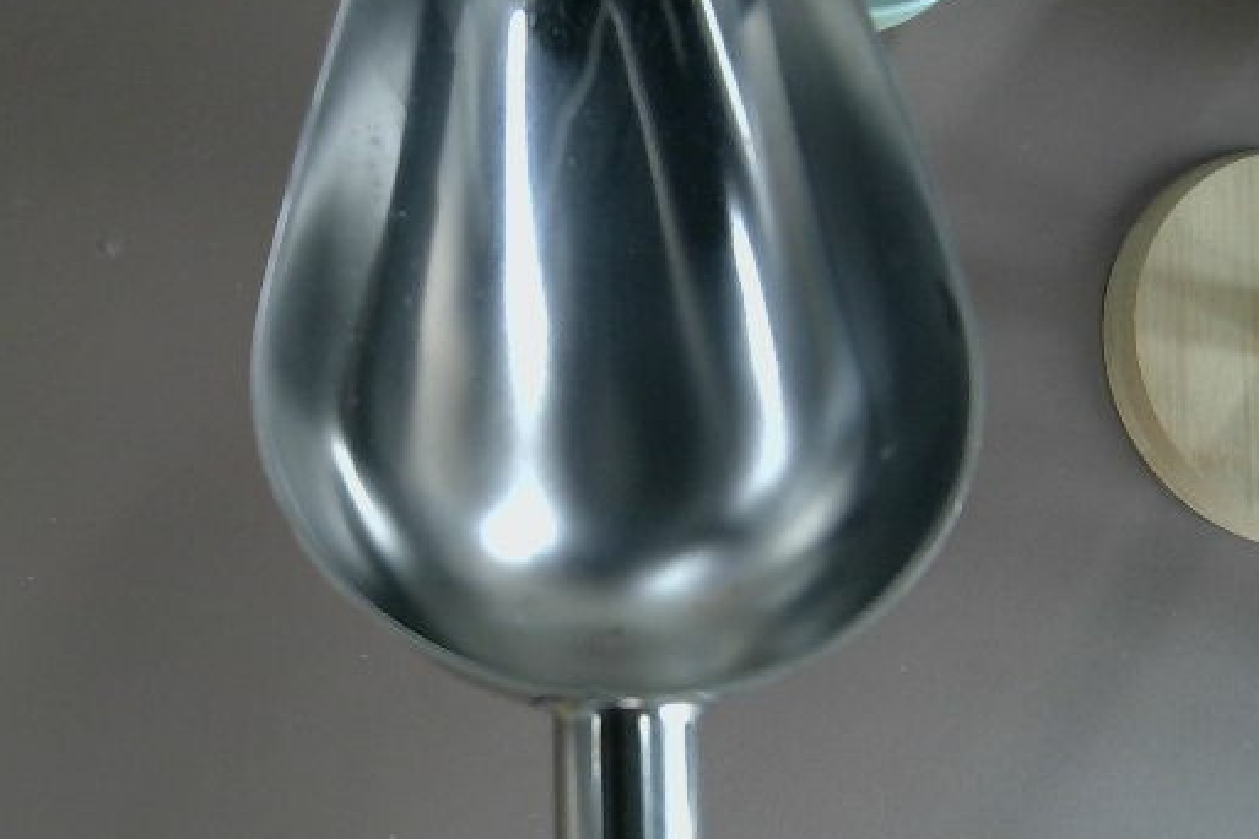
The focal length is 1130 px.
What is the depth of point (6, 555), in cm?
37.8
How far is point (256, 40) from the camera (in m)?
0.403
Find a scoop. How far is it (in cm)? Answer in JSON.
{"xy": [614, 298], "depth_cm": 14.2}
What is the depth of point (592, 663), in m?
0.135
